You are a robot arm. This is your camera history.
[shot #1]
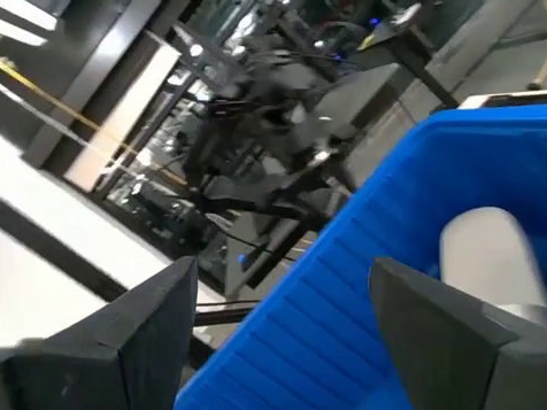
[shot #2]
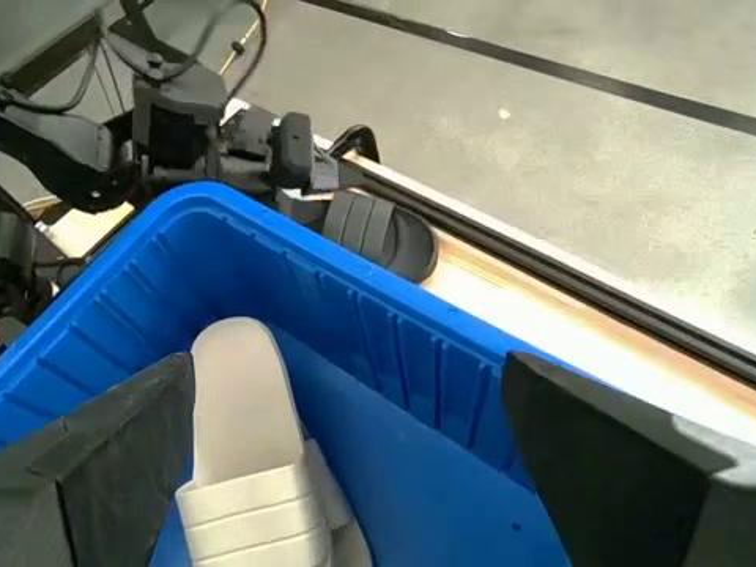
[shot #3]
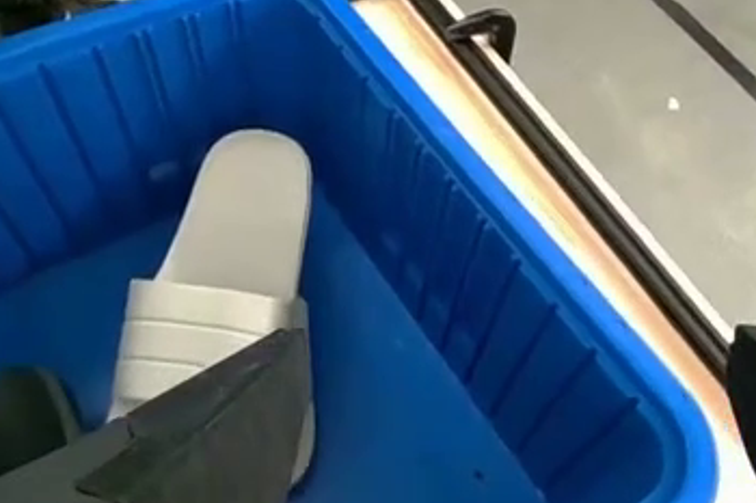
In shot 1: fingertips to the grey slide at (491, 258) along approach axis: 0.232 m
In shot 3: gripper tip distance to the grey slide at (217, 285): 0.395 m
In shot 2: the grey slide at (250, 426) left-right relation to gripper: left
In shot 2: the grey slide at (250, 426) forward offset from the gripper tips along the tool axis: 0.248 m
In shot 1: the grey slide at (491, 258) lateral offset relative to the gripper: right by 0.228 m
